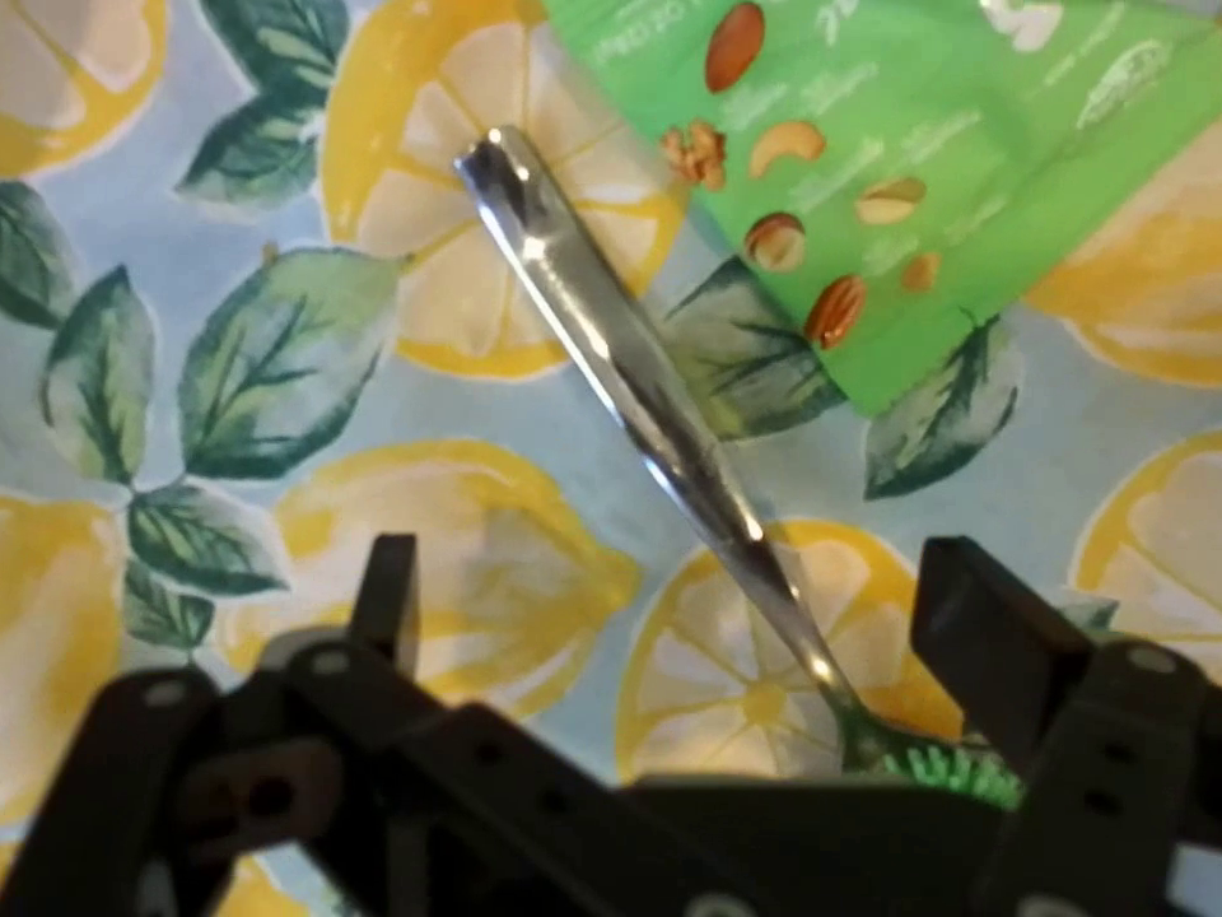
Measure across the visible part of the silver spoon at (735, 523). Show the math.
Actual span: about 15.6 cm
Edges: (472, 147), (907, 768)
Apparent span = sqrt((907 - 472)^2 + (768 - 147)^2) = 758 px
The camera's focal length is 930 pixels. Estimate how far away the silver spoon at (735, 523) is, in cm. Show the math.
Distance from the camera = focal length * actual span / apparent span = 930 * 15.6 / 758 = 19.1 cm
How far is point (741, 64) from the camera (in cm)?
16.1
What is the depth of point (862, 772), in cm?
19.9
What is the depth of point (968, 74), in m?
0.16
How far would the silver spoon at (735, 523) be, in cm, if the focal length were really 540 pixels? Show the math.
Distance from the camera = focal length * actual span / apparent span = 540 * 15.6 / 758 = 11.1 cm
